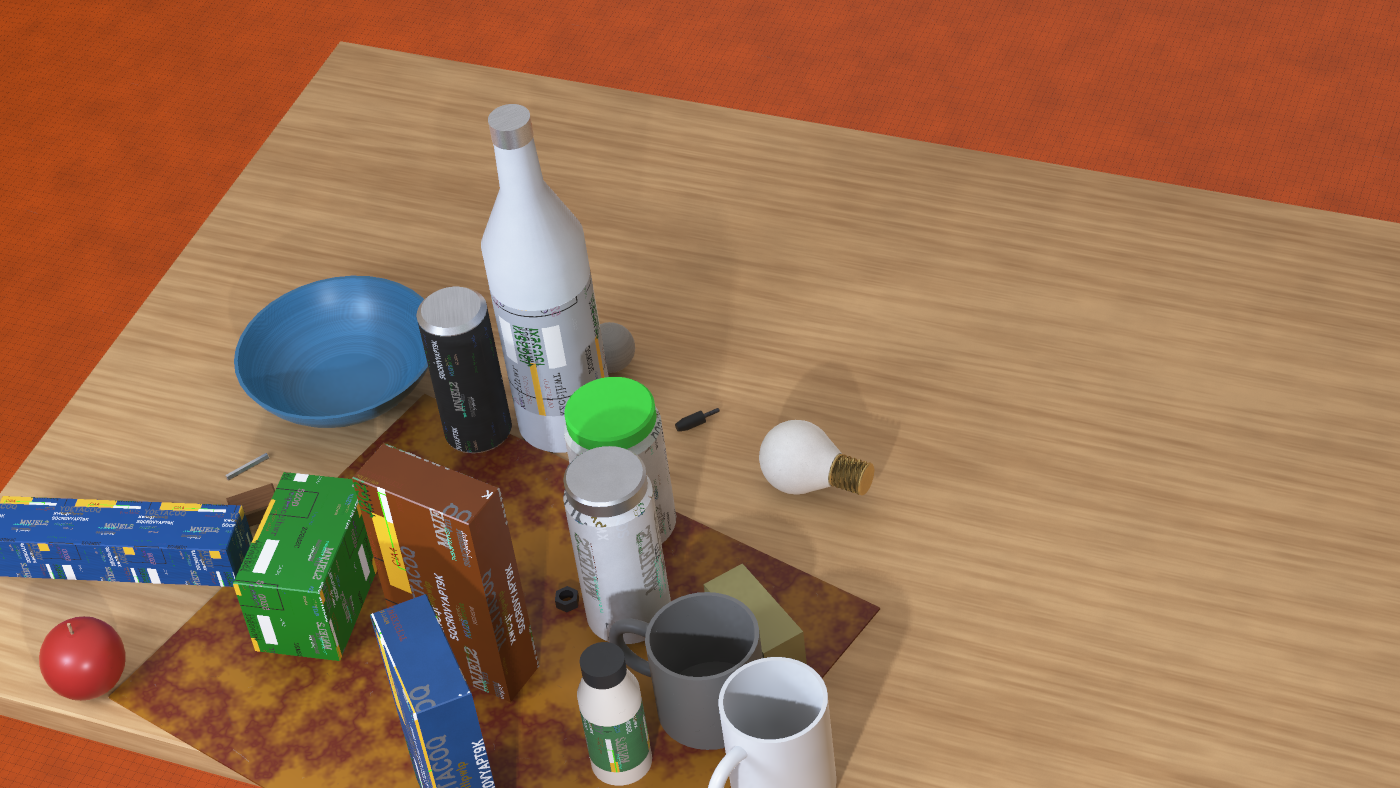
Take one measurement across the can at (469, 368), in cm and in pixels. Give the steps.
Actual size ≈ 5.1 cm
Endpoints: (431, 377), (498, 362)
Size in pixels = √((498 - 431)² + (377 - 362)²) = 69 px
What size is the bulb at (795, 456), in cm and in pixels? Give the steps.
Actual size ≈ 6.8 cm
Endpoints: (759, 456), (851, 457)
Size in pixels = √((851 - 759)² + (457 - 456)²) = 92 px
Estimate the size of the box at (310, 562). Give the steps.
Actual size ≈ 13.6 cm
Endpoints: (274, 652), (345, 478)
Size in pixels = √((345 - 274)² + (652 - 478)²) = 188 px
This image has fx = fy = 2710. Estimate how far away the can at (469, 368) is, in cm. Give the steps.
Depth = focal length · actual size / size in pixels = 2710 · 5.1 / 69 = 200.3 cm
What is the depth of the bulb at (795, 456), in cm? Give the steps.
Depth = focal length · actual size / size in pixels = 2710 · 6.8 / 92 = 200.3 cm
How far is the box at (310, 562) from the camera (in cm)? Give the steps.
Depth = focal length · actual size / size in pixels = 2710 · 13.6 / 188 = 196.0 cm
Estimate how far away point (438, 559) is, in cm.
184.1
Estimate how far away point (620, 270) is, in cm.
223.7
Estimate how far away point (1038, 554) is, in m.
1.972
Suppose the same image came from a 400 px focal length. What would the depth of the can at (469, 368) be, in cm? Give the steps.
Depth = focal length · actual size / size in pixels = 400 · 5.1 / 69 = 29.6 cm
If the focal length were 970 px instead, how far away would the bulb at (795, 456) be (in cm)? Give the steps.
Depth = focal length · actual size / size in pixels = 970 · 6.8 / 92 = 71.7 cm
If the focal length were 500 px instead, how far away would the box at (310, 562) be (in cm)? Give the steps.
Depth = focal length · actual size / size in pixels = 500 · 13.6 / 188 = 36.2 cm
